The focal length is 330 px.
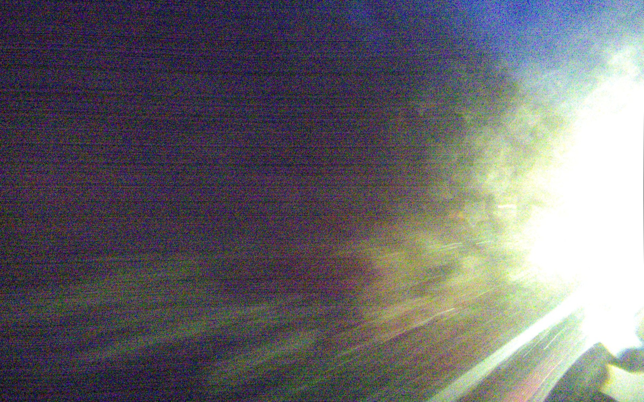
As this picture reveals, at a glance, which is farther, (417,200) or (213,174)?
(417,200)

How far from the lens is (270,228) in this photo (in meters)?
5.30

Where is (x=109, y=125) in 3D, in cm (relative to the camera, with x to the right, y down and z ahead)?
(-411, -136, 657)

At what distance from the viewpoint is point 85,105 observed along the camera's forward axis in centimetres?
661

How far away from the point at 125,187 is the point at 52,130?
1736mm

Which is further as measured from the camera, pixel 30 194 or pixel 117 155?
pixel 117 155

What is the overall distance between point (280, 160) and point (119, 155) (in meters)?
3.49

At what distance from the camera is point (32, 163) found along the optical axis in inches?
180

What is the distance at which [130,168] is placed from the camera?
5.32 meters

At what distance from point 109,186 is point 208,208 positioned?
4.47ft

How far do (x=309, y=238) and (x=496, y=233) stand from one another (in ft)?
20.5

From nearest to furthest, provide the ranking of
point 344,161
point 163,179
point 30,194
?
point 30,194 < point 163,179 < point 344,161

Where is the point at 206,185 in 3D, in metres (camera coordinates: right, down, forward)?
(-1.94, -0.19, 5.79)

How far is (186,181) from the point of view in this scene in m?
6.00

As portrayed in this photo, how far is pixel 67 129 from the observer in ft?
17.7

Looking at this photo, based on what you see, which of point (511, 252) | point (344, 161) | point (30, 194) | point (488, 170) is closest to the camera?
point (30, 194)

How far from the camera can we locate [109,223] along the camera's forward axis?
13.3ft

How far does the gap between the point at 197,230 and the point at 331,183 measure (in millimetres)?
4239

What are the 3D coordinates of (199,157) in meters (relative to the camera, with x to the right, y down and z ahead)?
(-2.24, -0.72, 6.29)

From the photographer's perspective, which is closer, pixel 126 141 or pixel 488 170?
pixel 126 141

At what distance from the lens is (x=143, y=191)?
193 inches

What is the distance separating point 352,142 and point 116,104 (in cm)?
564

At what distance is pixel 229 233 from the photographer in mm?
4732
